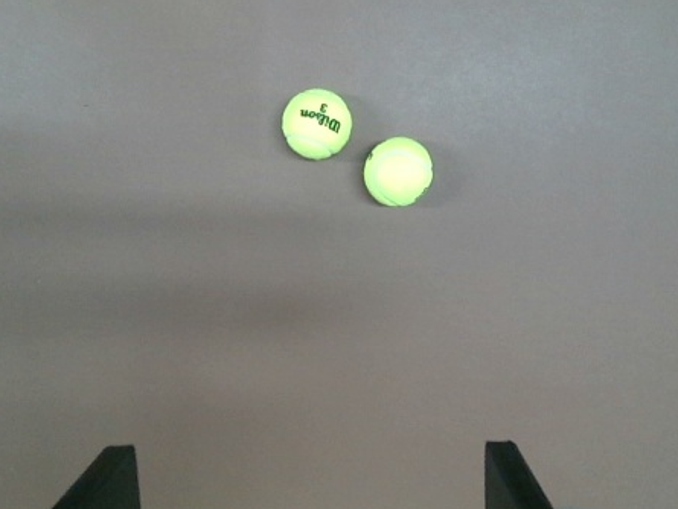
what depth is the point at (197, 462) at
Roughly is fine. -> Roughly 71 cm.
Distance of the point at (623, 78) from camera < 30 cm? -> No.
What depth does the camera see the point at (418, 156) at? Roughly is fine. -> Roughly 56 cm.
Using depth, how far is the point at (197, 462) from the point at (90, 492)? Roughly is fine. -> Roughly 62 cm.
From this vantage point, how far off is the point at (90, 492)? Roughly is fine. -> Roughly 13 cm.
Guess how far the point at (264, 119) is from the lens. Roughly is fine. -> Roughly 62 cm.
